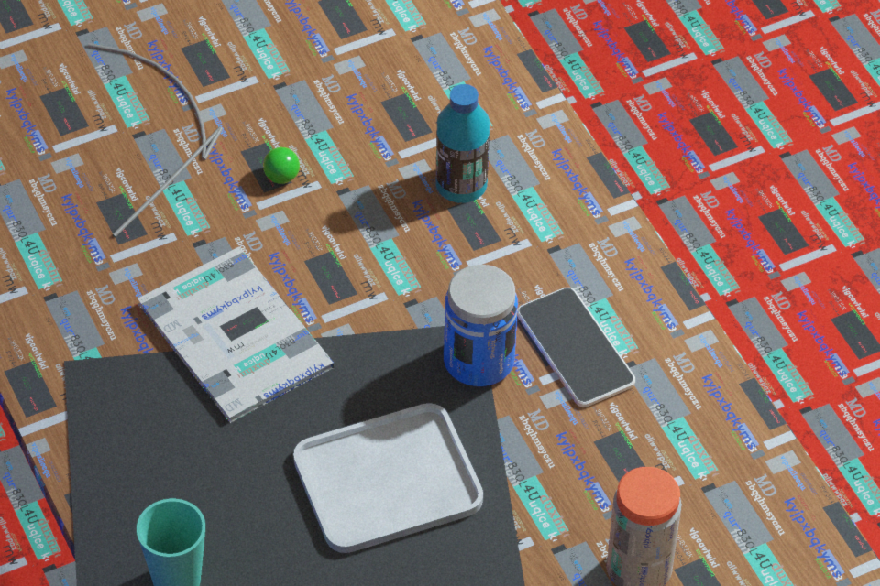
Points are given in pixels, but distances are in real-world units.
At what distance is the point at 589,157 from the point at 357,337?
0.356m

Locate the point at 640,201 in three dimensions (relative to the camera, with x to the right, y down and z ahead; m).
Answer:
(0.302, -0.137, 4.328)

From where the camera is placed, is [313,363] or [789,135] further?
[789,135]

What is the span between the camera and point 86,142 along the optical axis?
3168 millimetres

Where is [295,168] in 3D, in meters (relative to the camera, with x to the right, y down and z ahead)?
(-0.156, -0.136, 3.114)

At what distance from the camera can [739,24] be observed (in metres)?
4.554

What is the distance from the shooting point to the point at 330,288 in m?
3.048

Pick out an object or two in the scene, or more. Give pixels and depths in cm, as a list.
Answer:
- phone (576,347): 299.4 cm
- jar (643,528): 272.4 cm

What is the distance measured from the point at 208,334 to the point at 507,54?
0.518 metres

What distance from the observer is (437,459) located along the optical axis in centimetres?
290.9

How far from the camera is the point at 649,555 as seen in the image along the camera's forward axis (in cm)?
275.7

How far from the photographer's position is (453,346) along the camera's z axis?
2.929 metres

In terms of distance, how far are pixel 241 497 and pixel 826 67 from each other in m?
1.892

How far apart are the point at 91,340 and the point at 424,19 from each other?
577 mm

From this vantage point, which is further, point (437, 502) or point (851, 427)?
point (851, 427)

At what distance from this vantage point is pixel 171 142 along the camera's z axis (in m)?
3.170

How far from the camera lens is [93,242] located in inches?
121.35

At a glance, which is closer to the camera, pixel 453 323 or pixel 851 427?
pixel 453 323
